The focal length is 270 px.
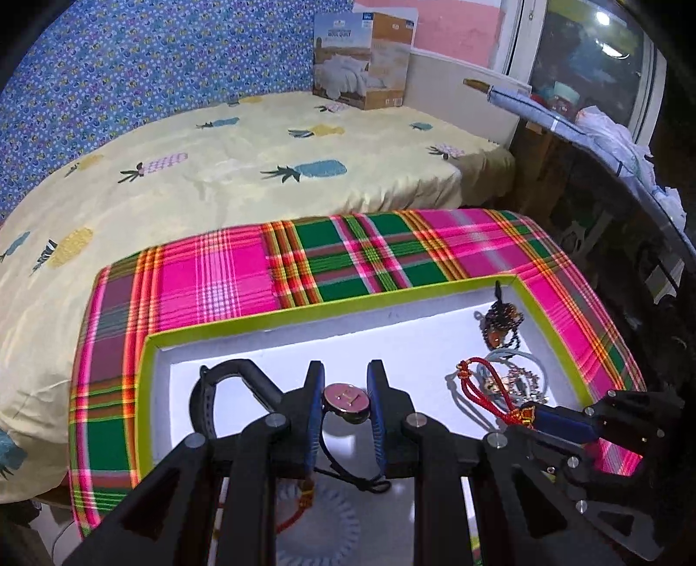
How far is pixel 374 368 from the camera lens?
0.109 meters

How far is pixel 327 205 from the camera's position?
40.2 centimetres

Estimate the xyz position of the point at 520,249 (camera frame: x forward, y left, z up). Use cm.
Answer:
(27.5, -21.8, 6.1)

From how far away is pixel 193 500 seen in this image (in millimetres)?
43

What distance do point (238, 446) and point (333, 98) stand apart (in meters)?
1.446

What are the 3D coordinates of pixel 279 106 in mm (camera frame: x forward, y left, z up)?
(888, 271, 811)

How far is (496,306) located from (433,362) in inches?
2.63

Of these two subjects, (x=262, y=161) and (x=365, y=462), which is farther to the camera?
(x=262, y=161)

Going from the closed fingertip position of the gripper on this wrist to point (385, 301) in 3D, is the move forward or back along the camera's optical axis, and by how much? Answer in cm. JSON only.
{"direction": "forward", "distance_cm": 3.7}

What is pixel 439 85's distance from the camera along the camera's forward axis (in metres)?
0.917

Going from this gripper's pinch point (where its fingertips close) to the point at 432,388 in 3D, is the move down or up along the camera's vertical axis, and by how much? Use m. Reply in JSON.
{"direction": "down", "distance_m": 0.023}

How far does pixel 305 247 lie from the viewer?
22.5cm

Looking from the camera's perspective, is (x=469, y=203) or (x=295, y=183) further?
(x=469, y=203)

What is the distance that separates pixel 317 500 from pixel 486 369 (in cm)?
13.6

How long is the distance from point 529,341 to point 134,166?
0.882 meters

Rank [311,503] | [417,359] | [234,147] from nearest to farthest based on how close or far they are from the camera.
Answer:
[311,503], [417,359], [234,147]

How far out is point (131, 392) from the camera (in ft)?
0.411

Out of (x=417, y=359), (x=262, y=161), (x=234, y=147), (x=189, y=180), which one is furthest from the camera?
(x=234, y=147)

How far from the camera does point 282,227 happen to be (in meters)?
0.239

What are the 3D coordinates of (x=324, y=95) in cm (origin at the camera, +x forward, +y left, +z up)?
(108.4, 10.1, 104.9)

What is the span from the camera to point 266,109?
2.766ft

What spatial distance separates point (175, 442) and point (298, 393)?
9.7cm

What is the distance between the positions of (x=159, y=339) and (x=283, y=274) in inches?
4.18

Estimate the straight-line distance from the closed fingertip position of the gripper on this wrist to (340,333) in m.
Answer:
0.044

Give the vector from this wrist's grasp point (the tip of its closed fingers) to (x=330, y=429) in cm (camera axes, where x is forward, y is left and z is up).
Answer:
(0.6, 0.7, -3.8)

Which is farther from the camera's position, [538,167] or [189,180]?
[538,167]

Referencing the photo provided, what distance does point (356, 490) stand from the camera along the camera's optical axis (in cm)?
11.5
